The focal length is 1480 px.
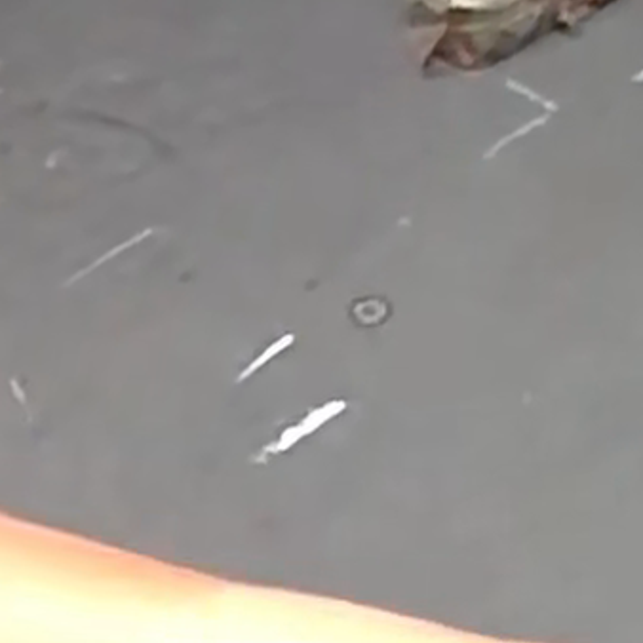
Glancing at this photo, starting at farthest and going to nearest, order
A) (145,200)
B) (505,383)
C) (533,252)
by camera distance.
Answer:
1. (145,200)
2. (533,252)
3. (505,383)

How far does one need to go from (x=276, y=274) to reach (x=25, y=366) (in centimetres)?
7.7

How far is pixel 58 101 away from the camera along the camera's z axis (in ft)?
1.728

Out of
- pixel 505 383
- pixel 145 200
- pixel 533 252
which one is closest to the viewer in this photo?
pixel 505 383

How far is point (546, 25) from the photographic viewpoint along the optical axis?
51.6 centimetres

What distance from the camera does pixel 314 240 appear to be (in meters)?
0.457

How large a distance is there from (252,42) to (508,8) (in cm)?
9.3

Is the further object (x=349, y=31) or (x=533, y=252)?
(x=349, y=31)

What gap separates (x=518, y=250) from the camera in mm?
439

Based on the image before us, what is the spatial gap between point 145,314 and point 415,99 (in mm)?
125

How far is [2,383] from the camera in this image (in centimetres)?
42.7

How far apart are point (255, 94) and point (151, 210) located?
0.062 metres

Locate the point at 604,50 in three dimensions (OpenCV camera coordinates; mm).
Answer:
(98, -94, 512)

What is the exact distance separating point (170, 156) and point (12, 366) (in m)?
0.098

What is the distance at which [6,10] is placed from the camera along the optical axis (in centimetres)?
58.5

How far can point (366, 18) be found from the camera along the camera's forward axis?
20.70 inches

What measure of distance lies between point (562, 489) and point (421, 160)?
0.481 feet

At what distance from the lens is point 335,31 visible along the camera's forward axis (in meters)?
0.525

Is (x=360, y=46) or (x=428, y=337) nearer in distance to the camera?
(x=428, y=337)

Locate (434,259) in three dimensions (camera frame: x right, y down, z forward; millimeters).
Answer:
(34, -18, 437)

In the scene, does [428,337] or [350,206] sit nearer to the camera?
[428,337]

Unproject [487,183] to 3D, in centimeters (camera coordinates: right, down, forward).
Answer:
(5.3, -4.4, 46.8)

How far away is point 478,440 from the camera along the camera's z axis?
0.378 meters
